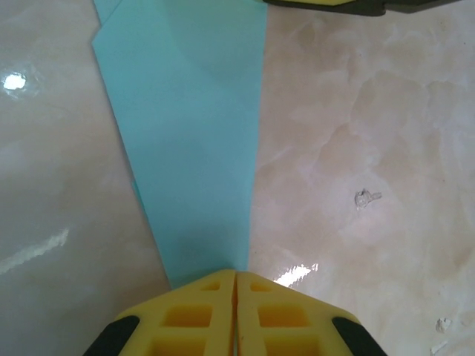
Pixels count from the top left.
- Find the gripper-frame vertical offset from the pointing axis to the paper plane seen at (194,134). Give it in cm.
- 4.4 centimetres up.
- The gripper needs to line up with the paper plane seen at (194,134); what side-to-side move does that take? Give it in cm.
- 1.3 centimetres left.
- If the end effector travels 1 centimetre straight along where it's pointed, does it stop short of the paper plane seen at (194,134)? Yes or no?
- yes
